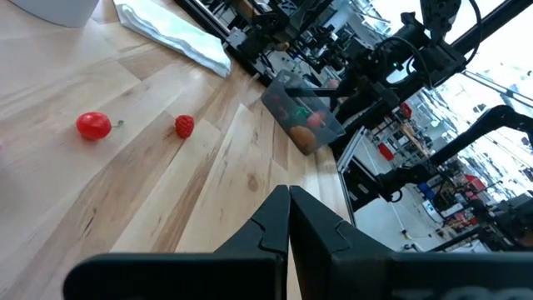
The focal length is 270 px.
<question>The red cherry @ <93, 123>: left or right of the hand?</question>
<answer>left</answer>
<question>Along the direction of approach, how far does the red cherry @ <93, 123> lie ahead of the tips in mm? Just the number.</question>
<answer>125</answer>
